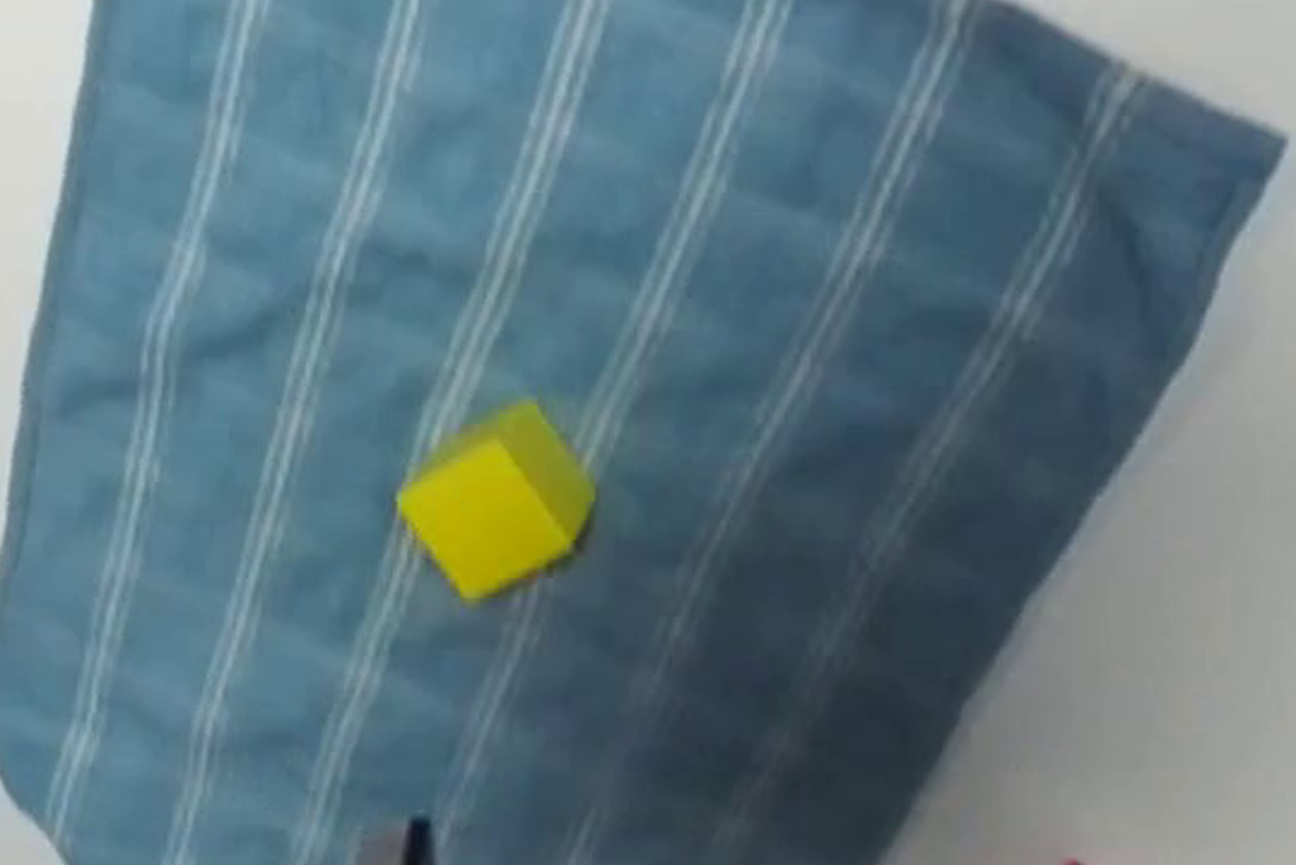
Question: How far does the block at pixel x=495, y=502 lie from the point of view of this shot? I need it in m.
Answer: About 0.599 metres.

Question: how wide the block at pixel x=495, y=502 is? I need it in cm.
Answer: Close to 6.5 centimetres.

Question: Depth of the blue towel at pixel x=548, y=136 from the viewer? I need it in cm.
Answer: Its depth is about 57.4 centimetres.

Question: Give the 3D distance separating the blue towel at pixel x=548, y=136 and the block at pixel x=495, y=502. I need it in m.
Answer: Straight line: 0.129 metres.

